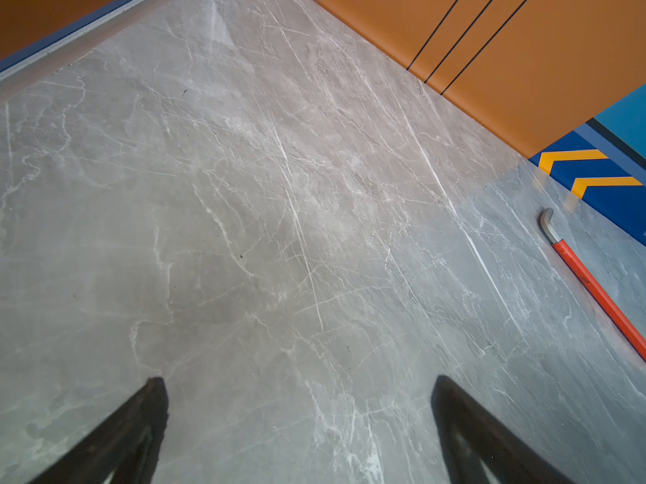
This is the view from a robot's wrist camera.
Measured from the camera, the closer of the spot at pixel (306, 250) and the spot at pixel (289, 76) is the spot at pixel (306, 250).
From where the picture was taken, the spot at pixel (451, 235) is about 322 millimetres away.
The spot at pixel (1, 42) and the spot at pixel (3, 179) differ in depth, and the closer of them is the spot at pixel (3, 179).
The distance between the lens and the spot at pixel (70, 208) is 166 millimetres.
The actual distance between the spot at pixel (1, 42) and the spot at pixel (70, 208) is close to 171 millimetres.
